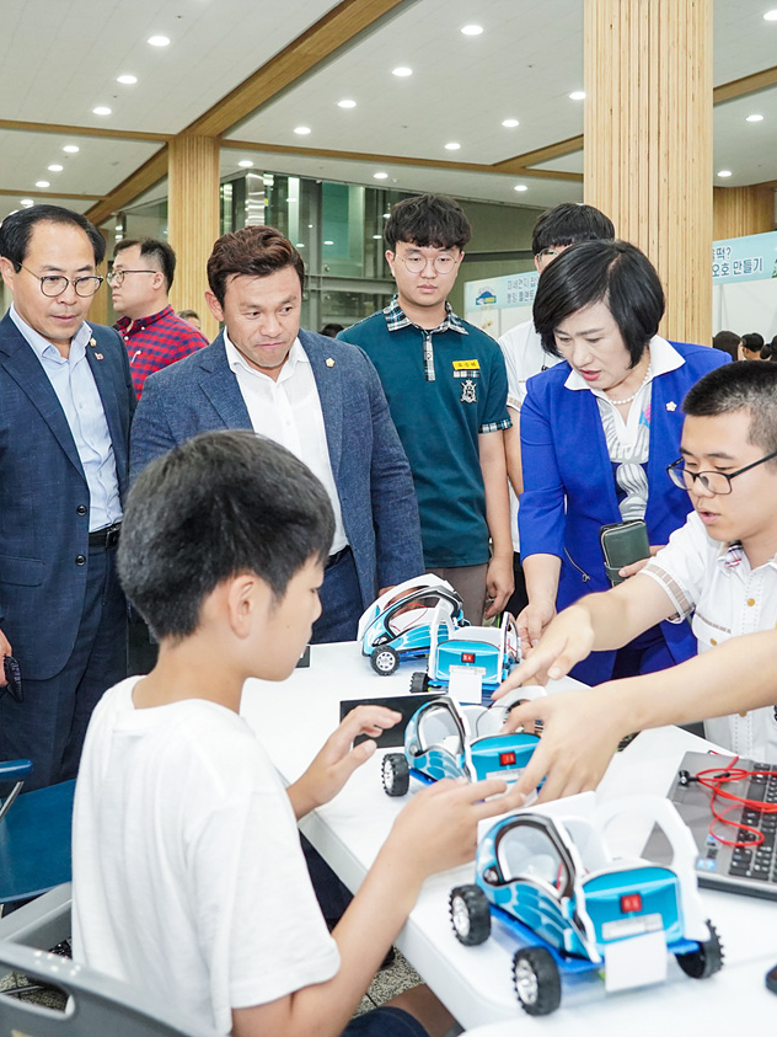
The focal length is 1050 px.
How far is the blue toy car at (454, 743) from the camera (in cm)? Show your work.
Edge pixels: (383, 759), (538, 739)
True size ≈ 20.6 cm
Apparent size = sqrt((538 - 383)^2 + (759 - 739)^2) = 156 px
Distance from the camera = focal length * true size / apparent size = 1050 * 20.6 / 156 = 138.7 cm
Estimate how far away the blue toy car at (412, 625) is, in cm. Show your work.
Edge pixels: (365, 656), (453, 588)
True size ≈ 21.0 cm
Apparent size = sqrt((453 - 365)^2 + (656 - 588)^2) = 111 px
Distance from the camera = focal length * true size / apparent size = 1050 * 21.0 / 111 = 198.6 cm
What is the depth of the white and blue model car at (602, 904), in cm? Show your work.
Edge pixels: (453, 931), (696, 874)
True size ≈ 21.8 cm
Apparent size = sqrt((696 - 453)^2 + (931 - 874)^2) = 250 px
Distance from the camera = focal length * true size / apparent size = 1050 * 21.8 / 250 = 91.6 cm
